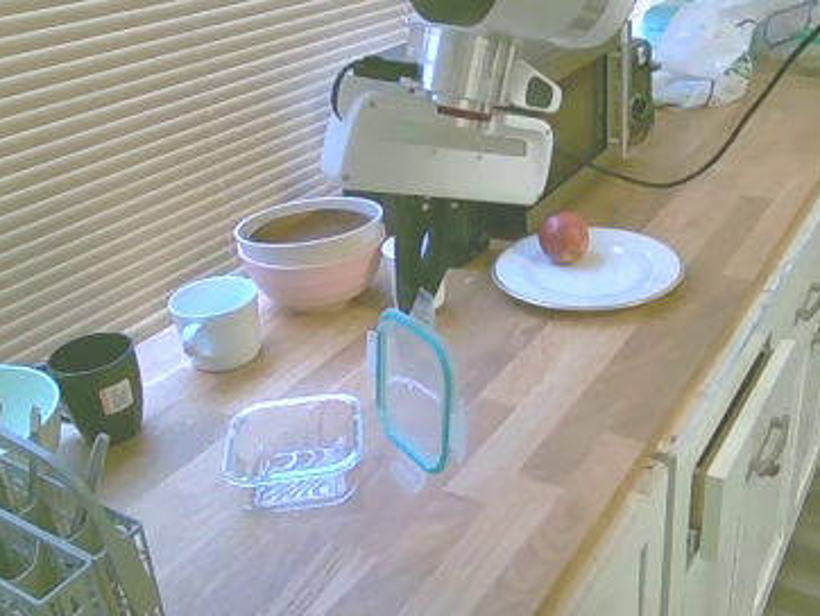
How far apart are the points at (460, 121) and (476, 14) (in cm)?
14.7
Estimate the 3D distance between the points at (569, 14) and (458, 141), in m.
0.153
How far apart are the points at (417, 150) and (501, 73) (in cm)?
8.5
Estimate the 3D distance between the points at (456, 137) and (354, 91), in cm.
9.2
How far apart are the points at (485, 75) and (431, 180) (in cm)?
9.0
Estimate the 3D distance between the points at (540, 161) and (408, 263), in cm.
14.0
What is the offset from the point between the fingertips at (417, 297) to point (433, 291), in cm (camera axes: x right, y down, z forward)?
1.4, -0.6, -0.7
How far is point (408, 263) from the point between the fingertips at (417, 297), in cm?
3.2
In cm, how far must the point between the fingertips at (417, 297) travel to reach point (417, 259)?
4.1
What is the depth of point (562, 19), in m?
0.586
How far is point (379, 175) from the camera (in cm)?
66.8
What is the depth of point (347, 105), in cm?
65.1
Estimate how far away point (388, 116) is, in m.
0.660
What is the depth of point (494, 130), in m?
0.719
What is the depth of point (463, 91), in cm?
66.3
